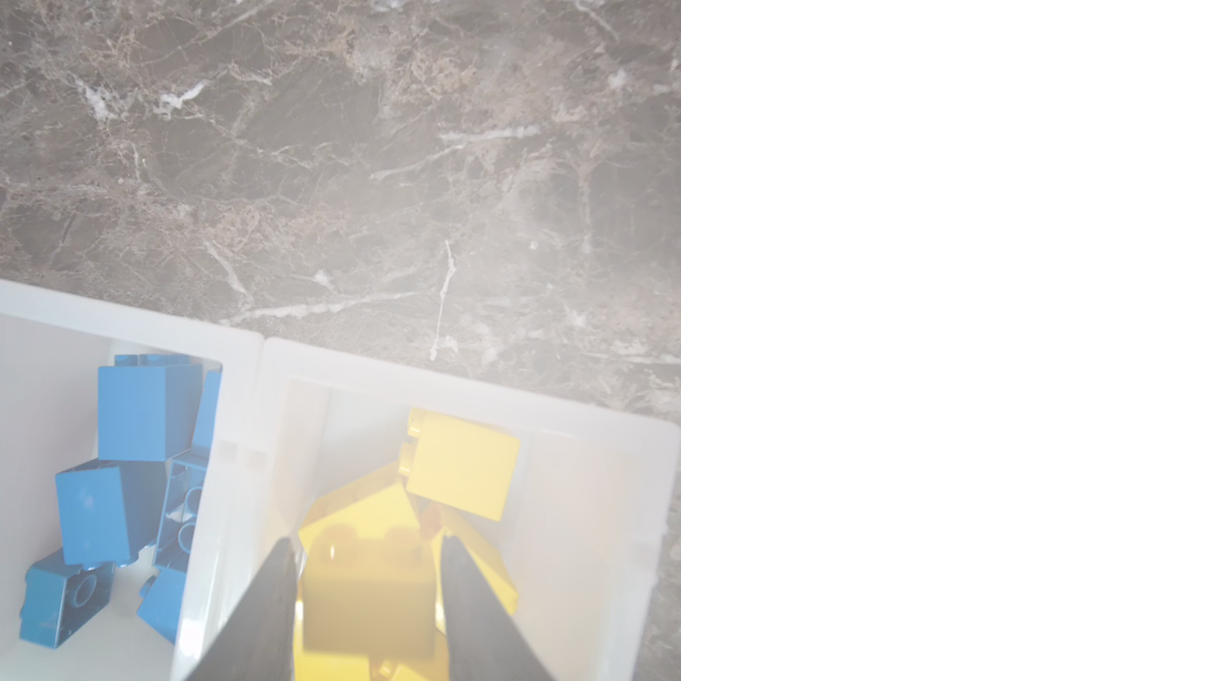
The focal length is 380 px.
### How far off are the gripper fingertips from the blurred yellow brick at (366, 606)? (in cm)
1.2 centimeters

